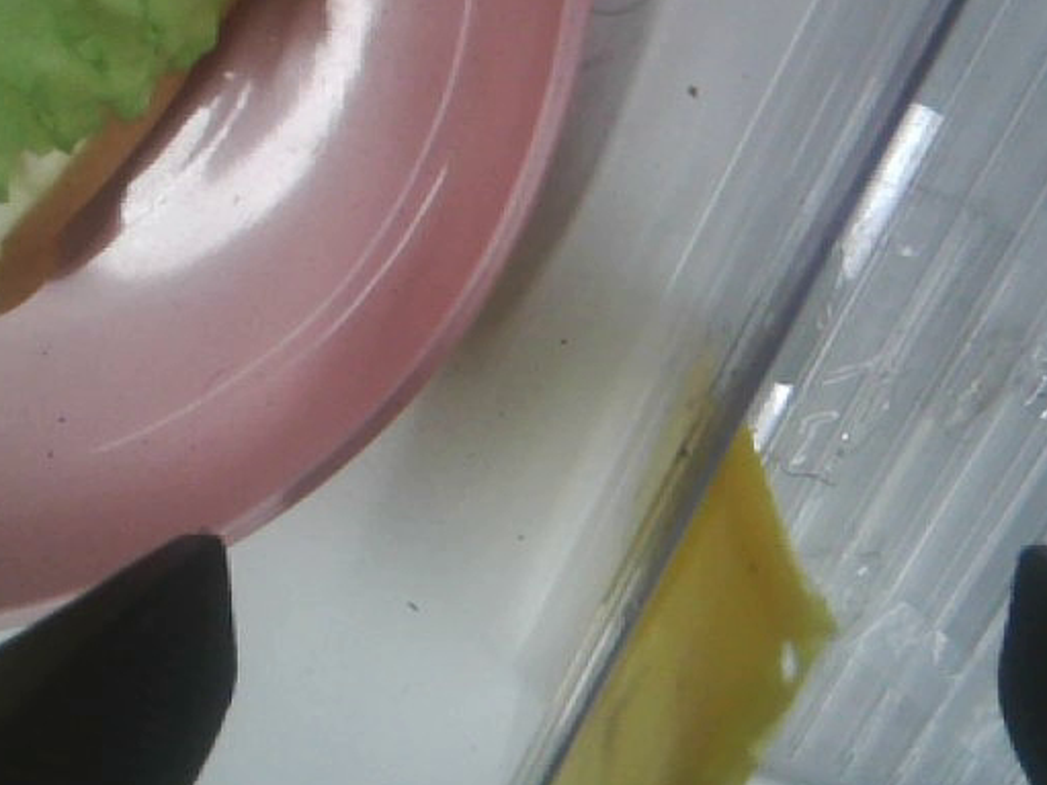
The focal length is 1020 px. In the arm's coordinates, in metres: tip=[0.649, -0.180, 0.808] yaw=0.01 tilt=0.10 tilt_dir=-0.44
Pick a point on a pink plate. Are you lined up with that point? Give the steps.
Pink plate: at (310, 232)
Where the gripper would land: (628, 615)
Error right in the image ≈ -0.043 m
Error up in the image ≈ 0.030 m
Image right, in the arm's axes = (cos(yaw), sin(yaw)) = (cos(0.01), sin(0.01)) = (1.000, 0.010)
Image up, in the arm's axes = (-sin(yaw), cos(yaw)) = (-0.010, 1.000)
Move = error right * image right + error up * image up = -0.043 * (1.000, 0.010) + 0.030 * (-0.010, 1.000) = (-0.043, 0.030) m
Target = tip + move = (0.649, -0.180) + (-0.043, 0.030) = (0.606, -0.150) m
Distance to move = sqrt((-0.043)^2 + 0.030^2) = 0.052 m
Lined up (within 0.02 m)? 0.052 >= 0.02, so no
